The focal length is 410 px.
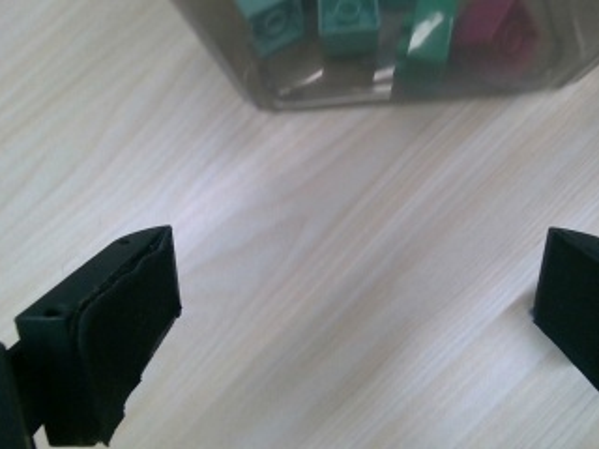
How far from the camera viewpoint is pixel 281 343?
0.206m

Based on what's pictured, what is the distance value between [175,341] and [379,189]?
134 millimetres

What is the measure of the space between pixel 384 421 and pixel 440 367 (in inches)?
1.47

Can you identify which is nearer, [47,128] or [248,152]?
[248,152]

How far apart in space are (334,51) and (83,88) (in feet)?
0.515

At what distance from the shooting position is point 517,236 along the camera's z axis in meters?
0.202

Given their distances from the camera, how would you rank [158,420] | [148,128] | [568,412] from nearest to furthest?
[568,412] < [158,420] < [148,128]

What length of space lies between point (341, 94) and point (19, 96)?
20.3cm

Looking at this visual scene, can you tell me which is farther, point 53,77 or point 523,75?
point 53,77

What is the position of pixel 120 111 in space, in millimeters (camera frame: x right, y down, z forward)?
(-108, -69, 251)

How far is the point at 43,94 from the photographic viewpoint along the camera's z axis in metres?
0.261

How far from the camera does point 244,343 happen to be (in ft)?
0.686

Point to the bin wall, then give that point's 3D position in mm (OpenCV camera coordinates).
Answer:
[410, 72], at (63, -86, 225)

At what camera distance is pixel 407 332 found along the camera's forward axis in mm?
199

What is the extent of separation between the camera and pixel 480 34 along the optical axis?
8.34 inches

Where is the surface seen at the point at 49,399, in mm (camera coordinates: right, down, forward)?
(-39, 27, 65)

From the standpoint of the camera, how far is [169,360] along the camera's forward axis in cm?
21.2

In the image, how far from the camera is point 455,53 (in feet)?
0.716
